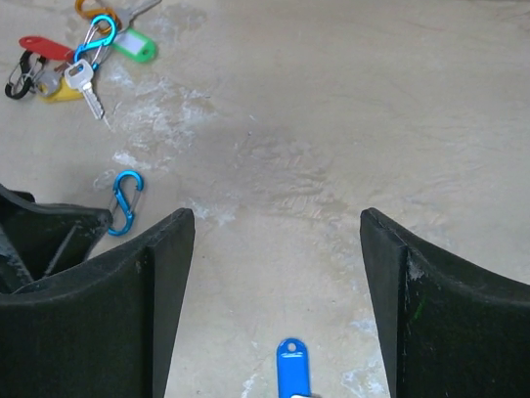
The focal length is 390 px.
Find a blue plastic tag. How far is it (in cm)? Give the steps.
Pixel: (293, 366)
Edges: (278, 372), (308, 370)
Span in pixels = √((308 − 278)² + (372 − 370)²) = 30 px
True span ≈ 2.1 cm
Depth = focal length × true span / span in pixels = 390 × 2.1 / 30 = 27.3 cm
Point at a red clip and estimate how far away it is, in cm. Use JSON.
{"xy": [41, 46], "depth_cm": 32.4}
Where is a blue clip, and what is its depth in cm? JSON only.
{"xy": [119, 200], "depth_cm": 29.7}
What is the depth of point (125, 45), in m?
0.321
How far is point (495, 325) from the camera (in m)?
0.057
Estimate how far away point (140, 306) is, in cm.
9.2
